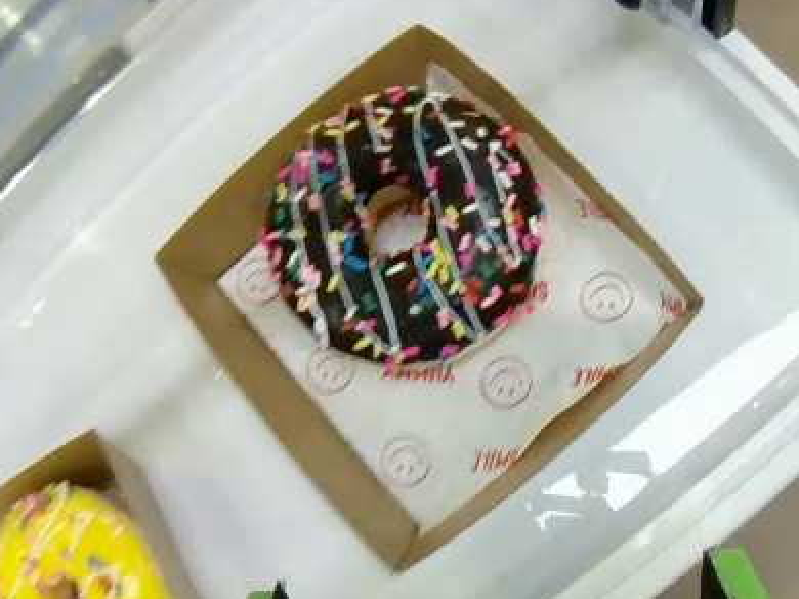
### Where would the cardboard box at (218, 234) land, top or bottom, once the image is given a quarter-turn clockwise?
top

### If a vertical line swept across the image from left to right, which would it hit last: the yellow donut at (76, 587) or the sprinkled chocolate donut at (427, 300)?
the sprinkled chocolate donut

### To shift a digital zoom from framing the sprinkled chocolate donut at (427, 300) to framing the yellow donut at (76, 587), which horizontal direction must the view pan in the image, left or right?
left

